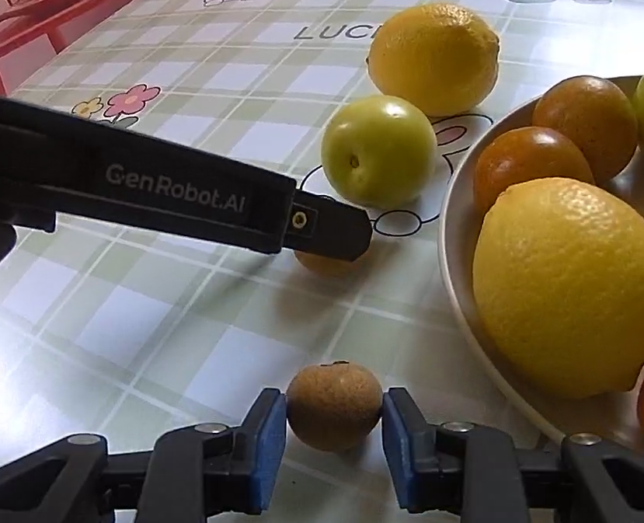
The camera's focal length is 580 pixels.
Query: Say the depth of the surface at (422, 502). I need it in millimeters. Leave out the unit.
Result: 95
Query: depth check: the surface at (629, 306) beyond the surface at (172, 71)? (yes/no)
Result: no
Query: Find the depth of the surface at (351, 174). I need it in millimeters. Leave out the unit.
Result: 219
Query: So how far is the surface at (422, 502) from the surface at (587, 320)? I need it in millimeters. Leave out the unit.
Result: 63
